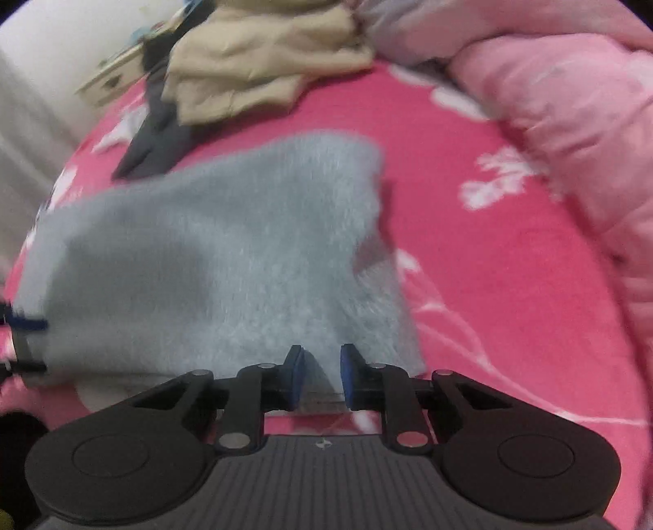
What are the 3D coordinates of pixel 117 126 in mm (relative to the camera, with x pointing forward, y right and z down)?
(488, -465, -344)

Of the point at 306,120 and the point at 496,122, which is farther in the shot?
the point at 306,120

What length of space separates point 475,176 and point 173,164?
362 mm

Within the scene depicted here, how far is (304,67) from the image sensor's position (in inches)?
12.12

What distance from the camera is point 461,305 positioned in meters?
0.197

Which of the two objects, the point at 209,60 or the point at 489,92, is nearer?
the point at 489,92

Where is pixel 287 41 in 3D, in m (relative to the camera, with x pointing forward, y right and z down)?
(0.289, -0.049, -0.301)

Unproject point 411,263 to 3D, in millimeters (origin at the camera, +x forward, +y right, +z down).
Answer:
(221, 64, -14)

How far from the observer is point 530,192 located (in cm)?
21.8

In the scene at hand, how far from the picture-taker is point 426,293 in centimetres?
20.8

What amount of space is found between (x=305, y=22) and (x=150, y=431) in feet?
1.537

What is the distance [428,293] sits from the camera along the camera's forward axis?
8.15 inches

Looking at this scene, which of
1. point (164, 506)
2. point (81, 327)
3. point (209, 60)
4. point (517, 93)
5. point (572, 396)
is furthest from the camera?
point (209, 60)

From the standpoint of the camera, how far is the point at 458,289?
202 millimetres

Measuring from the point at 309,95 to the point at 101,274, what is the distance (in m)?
0.337

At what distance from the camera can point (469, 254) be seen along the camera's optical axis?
210 mm

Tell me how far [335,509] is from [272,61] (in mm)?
411

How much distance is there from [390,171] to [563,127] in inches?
6.46

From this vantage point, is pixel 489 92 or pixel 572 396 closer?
pixel 572 396

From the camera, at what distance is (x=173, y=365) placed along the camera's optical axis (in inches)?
6.85

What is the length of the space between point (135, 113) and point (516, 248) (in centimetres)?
67.9

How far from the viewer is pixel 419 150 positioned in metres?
0.270

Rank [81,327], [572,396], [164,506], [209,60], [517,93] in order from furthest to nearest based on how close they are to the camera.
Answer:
[209,60] → [81,327] → [517,93] → [572,396] → [164,506]
